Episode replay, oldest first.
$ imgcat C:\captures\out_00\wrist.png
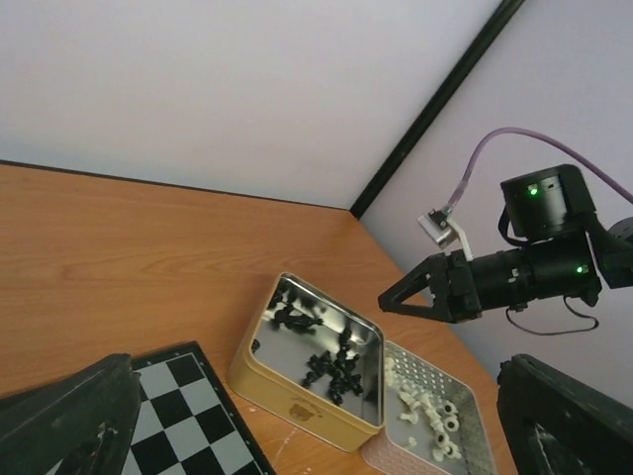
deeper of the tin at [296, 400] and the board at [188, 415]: The tin.
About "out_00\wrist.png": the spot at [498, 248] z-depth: 826 millimeters.
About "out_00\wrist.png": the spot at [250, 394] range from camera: 428 millimeters.
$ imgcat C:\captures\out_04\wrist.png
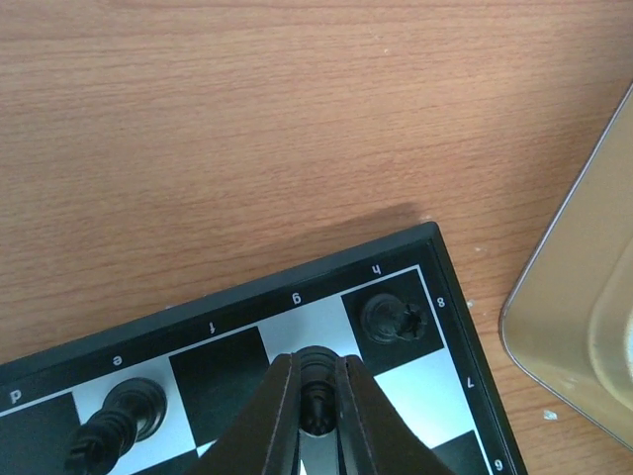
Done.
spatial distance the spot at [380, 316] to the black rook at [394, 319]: 14 millimeters.
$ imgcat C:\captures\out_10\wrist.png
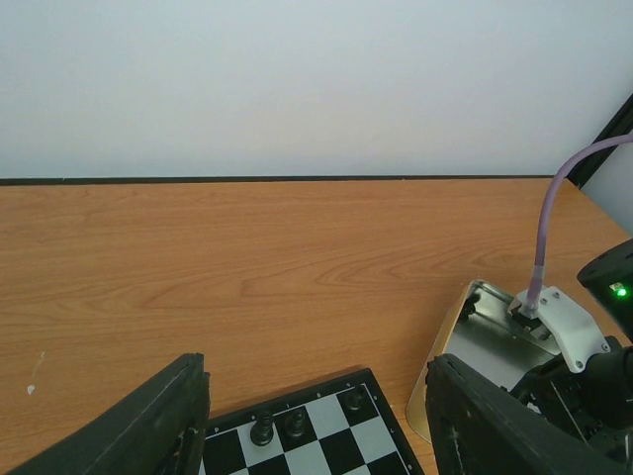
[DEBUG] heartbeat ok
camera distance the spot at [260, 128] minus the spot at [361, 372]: 190 millimeters.
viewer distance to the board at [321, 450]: 326 millimeters.
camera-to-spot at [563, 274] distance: 570 millimeters.
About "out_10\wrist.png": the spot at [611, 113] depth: 731 millimeters.
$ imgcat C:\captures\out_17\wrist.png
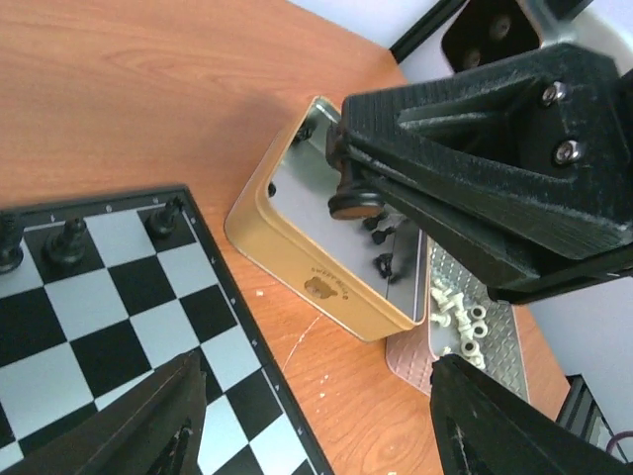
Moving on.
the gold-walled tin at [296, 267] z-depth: 305 millimeters.
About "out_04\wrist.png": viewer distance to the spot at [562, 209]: 176 millimeters.
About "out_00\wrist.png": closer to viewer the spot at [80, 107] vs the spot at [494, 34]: The spot at [80, 107].
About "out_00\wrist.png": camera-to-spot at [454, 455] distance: 520 millimeters.
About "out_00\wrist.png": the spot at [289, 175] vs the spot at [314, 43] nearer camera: The spot at [314, 43].
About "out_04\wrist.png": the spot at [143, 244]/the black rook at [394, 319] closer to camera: The black rook at [394, 319].
